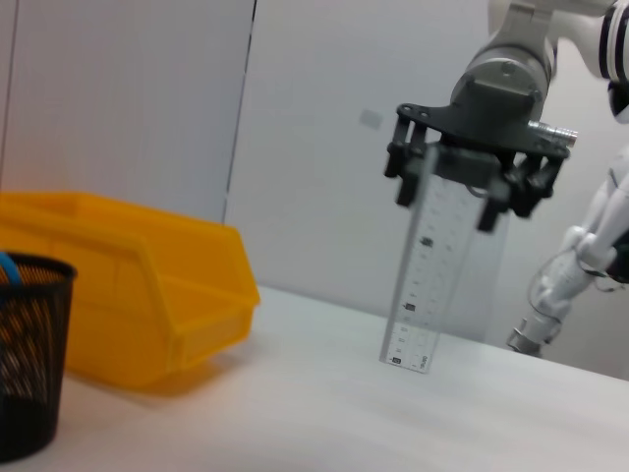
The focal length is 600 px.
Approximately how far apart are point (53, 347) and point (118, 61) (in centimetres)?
37.1

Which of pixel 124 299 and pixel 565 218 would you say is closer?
pixel 124 299

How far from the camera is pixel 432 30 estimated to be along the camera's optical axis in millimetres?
791

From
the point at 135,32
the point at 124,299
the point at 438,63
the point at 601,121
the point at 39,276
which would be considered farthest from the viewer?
the point at 601,121

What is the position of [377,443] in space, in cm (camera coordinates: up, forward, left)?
(-15.2, 44.6, -5.2)

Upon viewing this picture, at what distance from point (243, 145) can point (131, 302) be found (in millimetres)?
477

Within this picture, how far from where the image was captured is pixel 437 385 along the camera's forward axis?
592mm

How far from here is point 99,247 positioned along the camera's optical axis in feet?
1.456

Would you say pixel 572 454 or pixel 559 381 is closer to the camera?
pixel 572 454

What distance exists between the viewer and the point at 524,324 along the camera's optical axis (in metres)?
2.007

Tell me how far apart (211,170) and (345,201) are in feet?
0.635

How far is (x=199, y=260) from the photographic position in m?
0.561

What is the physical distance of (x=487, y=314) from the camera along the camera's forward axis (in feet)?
2.633

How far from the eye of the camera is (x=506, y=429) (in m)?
0.515

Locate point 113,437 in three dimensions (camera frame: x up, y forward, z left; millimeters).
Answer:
(-129, 391, 126)

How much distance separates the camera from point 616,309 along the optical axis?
2.022 m

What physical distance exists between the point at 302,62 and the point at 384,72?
11.8 cm

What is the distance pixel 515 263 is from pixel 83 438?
2157mm

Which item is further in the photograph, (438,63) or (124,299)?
(438,63)

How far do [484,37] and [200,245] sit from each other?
0.472 m

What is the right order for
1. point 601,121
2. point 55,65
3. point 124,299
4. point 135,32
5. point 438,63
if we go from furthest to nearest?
point 601,121
point 438,63
point 135,32
point 55,65
point 124,299

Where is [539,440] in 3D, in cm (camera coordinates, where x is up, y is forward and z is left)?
(-16.8, 50.5, -19.3)

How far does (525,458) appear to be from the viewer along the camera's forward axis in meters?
0.466
